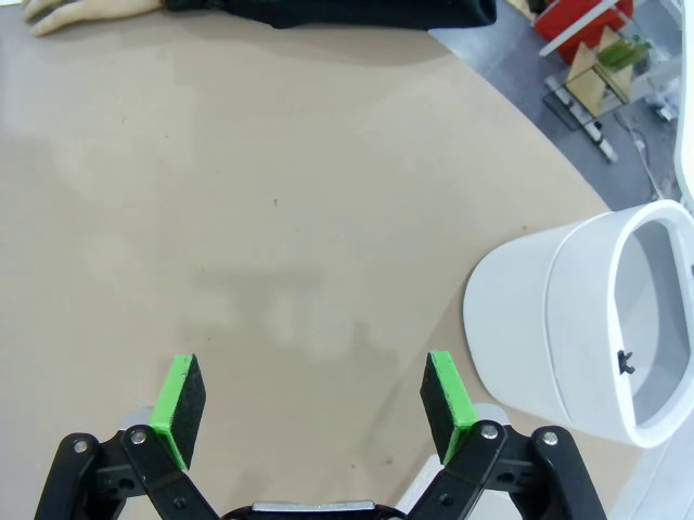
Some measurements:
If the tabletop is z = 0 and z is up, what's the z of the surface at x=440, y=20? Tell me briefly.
It's 3.1 cm up.
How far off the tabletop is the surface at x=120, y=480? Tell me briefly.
Its height is 15.3 cm.
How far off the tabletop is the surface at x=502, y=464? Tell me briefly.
Its height is 17.2 cm.
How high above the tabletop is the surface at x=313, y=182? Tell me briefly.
Its height is 0.0 cm.
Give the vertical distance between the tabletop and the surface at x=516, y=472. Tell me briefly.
It's 17.3 cm up.
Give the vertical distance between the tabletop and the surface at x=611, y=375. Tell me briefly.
Its height is 13.0 cm.
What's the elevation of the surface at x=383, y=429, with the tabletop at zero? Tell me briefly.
Its height is 0.0 cm.
